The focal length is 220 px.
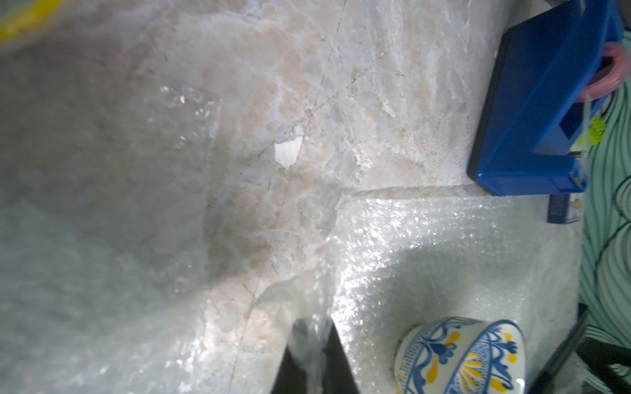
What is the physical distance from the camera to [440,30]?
0.181 meters

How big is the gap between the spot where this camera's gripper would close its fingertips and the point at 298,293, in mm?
47

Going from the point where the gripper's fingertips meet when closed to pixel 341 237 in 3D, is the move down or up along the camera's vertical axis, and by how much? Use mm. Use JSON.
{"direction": "up", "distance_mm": 26}

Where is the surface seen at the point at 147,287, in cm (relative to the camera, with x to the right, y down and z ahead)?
(-7.8, 3.9, 10.4)

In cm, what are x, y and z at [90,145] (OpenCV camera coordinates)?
(-9.1, -2.1, 9.1)

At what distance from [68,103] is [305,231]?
0.120m

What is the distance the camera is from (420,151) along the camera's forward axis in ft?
0.602

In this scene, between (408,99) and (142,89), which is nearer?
(142,89)

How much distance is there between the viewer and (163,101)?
0.101 metres

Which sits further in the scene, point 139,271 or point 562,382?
point 562,382

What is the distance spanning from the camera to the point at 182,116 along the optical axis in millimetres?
105

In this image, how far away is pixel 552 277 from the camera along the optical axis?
36.3 cm

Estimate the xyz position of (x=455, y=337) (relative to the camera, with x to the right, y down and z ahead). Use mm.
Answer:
(100, 90, 153)

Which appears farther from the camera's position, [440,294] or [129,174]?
[440,294]

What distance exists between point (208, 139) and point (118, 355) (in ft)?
0.339

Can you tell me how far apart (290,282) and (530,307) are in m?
0.408

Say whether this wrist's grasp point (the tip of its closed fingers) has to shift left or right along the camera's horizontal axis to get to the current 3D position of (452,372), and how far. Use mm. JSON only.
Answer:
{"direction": "right", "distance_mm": 89}

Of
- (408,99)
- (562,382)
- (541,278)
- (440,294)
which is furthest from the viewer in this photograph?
(562,382)

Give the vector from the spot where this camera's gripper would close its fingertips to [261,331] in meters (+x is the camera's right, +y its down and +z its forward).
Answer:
(-0.030, 0.024, 0.037)

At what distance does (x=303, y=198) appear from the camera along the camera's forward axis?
138 mm

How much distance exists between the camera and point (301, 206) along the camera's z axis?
13.7 centimetres

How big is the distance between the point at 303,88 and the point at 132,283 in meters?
0.129

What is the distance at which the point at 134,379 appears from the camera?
105 mm

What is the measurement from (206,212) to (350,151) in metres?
0.096

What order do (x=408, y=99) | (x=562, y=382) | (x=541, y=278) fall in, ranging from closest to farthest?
(x=408, y=99)
(x=541, y=278)
(x=562, y=382)

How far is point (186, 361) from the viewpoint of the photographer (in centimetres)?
11.5

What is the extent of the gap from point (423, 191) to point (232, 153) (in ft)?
0.514
